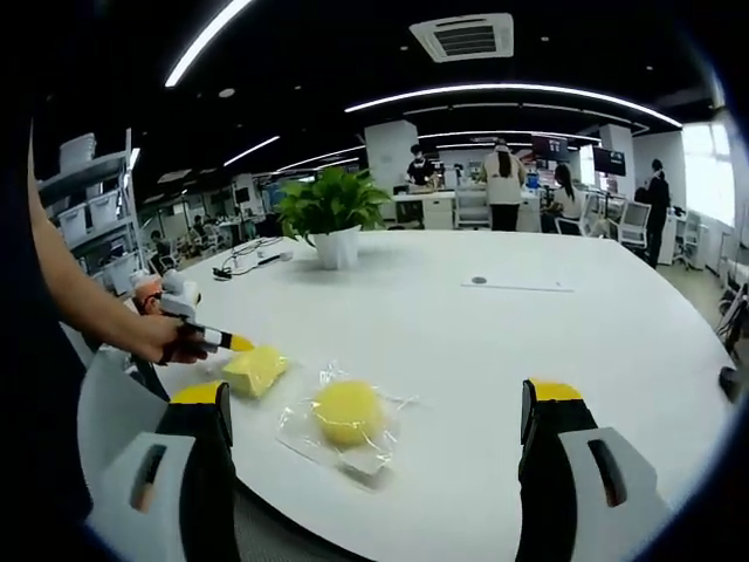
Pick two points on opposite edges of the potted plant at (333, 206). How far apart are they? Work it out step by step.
Actual span ~ 29.6 cm
Endpoints: (306, 240), (364, 171)
Apparent span = sqrt((364 - 306)**2 + (240 - 171)**2) = 90 px
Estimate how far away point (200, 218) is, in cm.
499.5
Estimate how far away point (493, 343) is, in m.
0.363
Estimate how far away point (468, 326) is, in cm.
42.1
